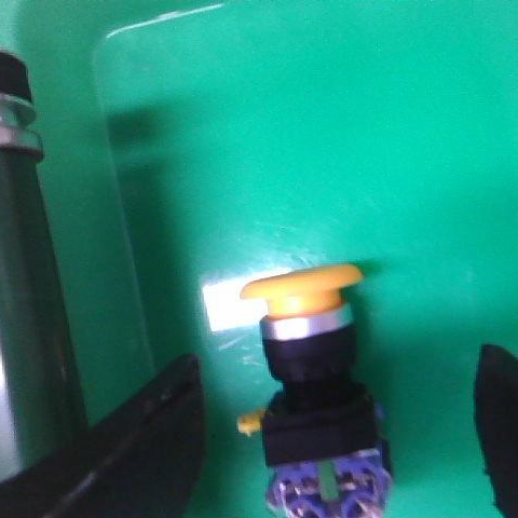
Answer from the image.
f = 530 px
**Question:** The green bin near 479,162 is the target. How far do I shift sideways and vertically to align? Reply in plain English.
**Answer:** For the TCP to aim directly at the green bin near 479,162, the required in-plane correction is 1.9 inches to the right and 1.3 inches up.

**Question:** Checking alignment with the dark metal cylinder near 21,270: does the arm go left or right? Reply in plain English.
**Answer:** To grasp the dark metal cylinder near 21,270, the jaws have to slide left.

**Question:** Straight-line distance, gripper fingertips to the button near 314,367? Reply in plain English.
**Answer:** From the end effector fingertips to the button near 314,367 it is 1.5 inches.

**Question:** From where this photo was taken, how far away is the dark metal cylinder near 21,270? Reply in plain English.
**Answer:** The range from the camera to the dark metal cylinder near 21,270 is 5.0 inches.

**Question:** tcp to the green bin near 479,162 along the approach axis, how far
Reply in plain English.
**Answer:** Looking down the gripper's axis, the fingertips are behind the green bin near 479,162 by 3.5 inches.

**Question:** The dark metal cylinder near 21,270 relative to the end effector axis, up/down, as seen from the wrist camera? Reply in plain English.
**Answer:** According to the wrist camera, the dark metal cylinder near 21,270 sits relative to the claw's center line at 0.8 inches up.

